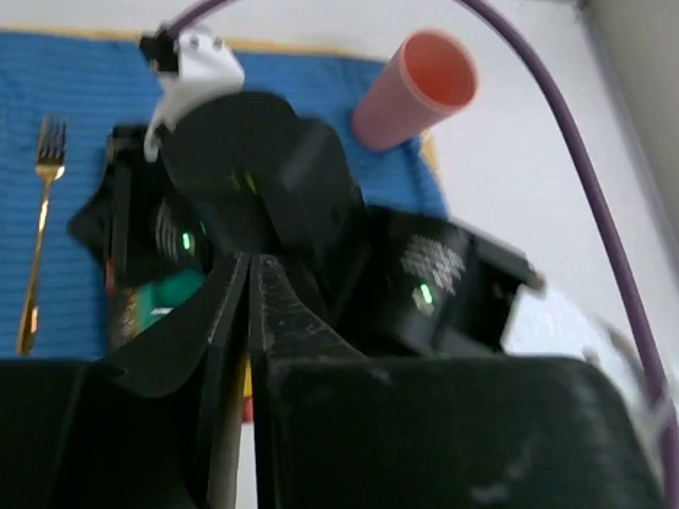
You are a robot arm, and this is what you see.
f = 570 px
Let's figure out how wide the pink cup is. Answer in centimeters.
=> 8
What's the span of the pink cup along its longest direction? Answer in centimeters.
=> 14
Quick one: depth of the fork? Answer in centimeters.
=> 51
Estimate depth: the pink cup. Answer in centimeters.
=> 52
